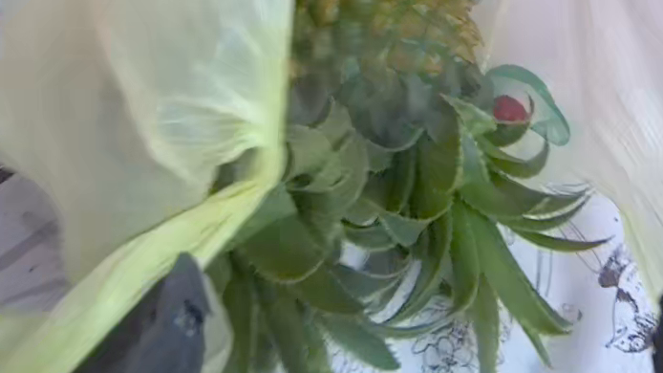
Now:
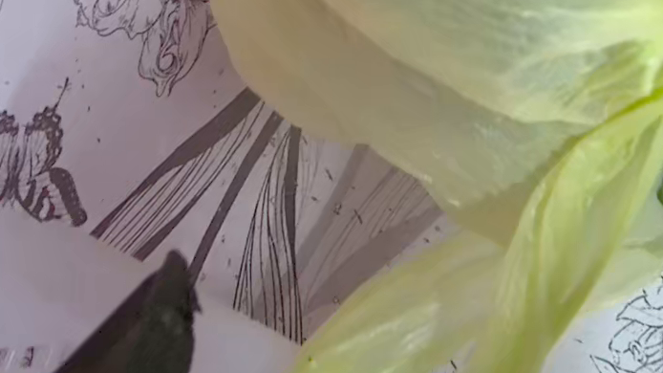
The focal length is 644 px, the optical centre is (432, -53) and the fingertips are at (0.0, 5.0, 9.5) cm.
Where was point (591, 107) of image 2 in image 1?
[196, 168]
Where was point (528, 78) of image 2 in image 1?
[173, 113]
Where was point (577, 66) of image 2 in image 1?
[205, 126]
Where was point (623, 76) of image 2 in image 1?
[223, 145]
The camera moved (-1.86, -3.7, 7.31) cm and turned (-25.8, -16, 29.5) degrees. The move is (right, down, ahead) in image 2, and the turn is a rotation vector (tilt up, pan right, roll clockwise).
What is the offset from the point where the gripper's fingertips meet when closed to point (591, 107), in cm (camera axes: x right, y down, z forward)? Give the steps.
Same point in image 1: (196, 168)
Lens distortion: small
Without the rotation = (196, 168) rotated by (25.8, 16, -29.5) degrees = (443, -89)
Parallax in y = -89 - 107 = -196 px
Pixels from centre = -89 - (-53) = -36 px
Depth = (focal length * move down - pixels from centre * move ahead) / parallax = (644 * (-3.7) - (-36) * 7.31) / (-196) = (-2382.8 - (-263.16)) / (-196) = -2119.64 / (-196) = 10.8 cm
Right of the camera ≈ 2.7 cm
Down from the camera ≈ 2.5 cm
Offset = (right, down, depth) - fingertips = (2.7, 2.5, 10.8) - (0.0, 5.0, 9.5) = (2.7, -2.5, 1.3) cm
Between the fingers? no
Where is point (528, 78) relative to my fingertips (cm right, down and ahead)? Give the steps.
Same point in image 1: (173, 113)
Lens distortion: small
Without the rotation = (173, 113) rotated by (25.8, 16, -29.5) degrees = (399, -120)
Parallax in y = -120 - 78 = -198 px
Pixels from centre = -120 - (-53) = -67 px
Depth = (focal length * move down - pixels from centre * move ahead) / parallax = (644 * (-3.7) - (-67) * 7.31) / (-198) = (-2382.8 - (-489.77)) / (-198) = -1893.03 / (-198) = 9.6 cm
Right of the camera = (x - centre x) * depth / focal length = (528 - 432) * 9.6 / 644 = 1.4 cm
Down from the camera = (y - centre y) * depth / focal length = (78 - (-53)) * 9.6 / 644 = 2.0 cm
Offset = (right, down, depth) - fingertips = (1.4, 2.0, 9.6) - (0.0, 5.0, 9.5) = (1.4, -3.0, 0.1) cm
Between the fingers? no
